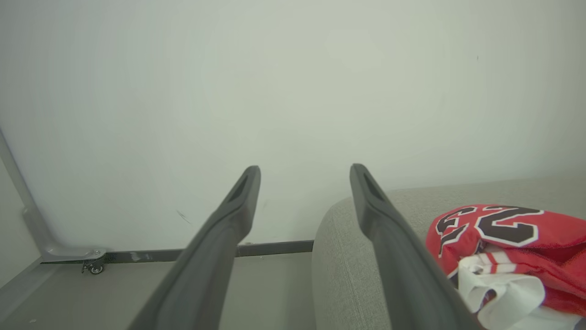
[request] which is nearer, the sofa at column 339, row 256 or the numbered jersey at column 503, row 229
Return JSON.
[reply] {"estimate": "numbered jersey"}
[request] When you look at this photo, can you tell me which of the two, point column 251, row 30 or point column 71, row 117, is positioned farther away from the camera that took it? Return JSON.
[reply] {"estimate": "point column 71, row 117"}
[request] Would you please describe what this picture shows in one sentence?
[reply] Two grey gripper fingers point toward a white wall, with a red jersey bearing black-and-white markings lying on a grey upholstered seat at the right and a caster wheel near the floor at the left.
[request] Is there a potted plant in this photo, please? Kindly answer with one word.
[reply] No
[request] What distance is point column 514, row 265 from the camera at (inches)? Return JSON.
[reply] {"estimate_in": 6.4}
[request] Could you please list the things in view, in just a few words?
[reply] red jersey, grey upholstered seat, caster wheel, white wall, gripper fingers
